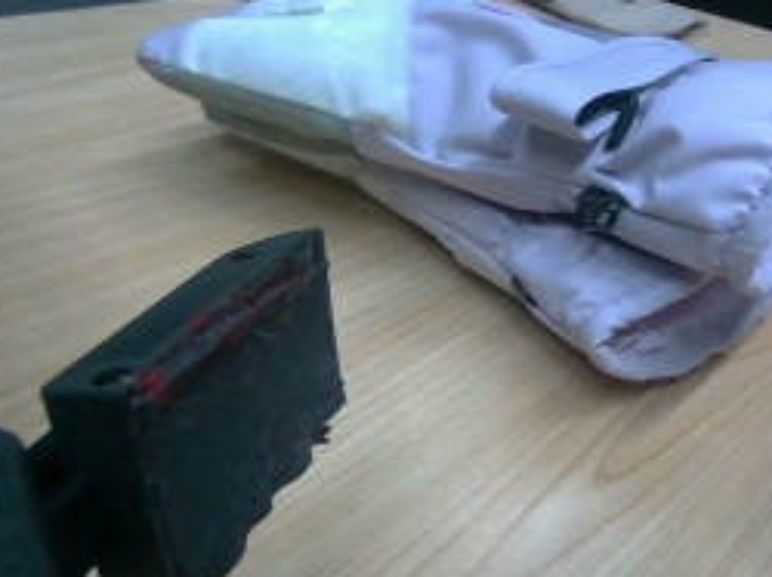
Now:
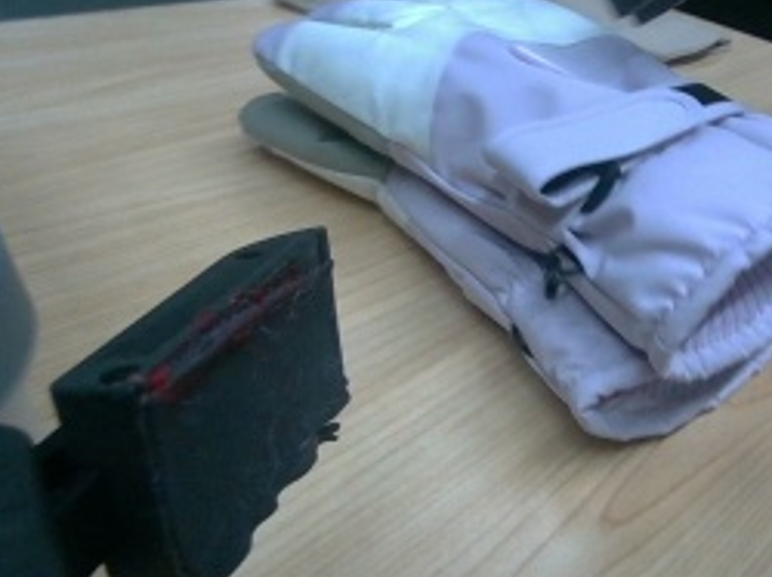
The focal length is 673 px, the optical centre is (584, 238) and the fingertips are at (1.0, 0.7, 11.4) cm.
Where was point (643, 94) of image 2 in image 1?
[625, 41]
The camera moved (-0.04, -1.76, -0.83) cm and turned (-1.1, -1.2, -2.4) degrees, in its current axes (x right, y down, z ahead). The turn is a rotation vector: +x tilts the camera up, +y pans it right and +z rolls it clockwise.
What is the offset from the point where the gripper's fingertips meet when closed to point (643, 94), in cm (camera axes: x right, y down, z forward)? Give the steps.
Match in image 1: (625, 41)
Lens distortion: small
Corrected for the turn = (625, 41) rotated by (1.1, 1.2, 2.4) degrees = (648, 29)
Shift in y = 29 − 94 = -65 px
Pixels from centre = 29 − 238 = -209 px
Depth = (focal length × move down − pixels from centre × move ahead) ÷ shift = (673 × (-1.76) − (-209) × (-0.83)) ÷ (-65) = (-1184.48 − 173.47) ÷ (-65) = -1357.95 ÷ (-65) = 20.9 cm
Right of the camera = (x − centre x) × depth ÷ focal length = (643 − 584) × 20.9 ÷ 673 = 1.8 cm
Down from the camera = (y − centre y) × depth ÷ focal length = (94 − 238) × 20.9 ÷ 673 = -4.5 cm
Offset = (right, down, depth) − fingertips = (1.8, -4.5, 20.9) − (1.0, 0.7, 11.4) = (0.8, -5.2, 9.5) cm
Between the fingers? no
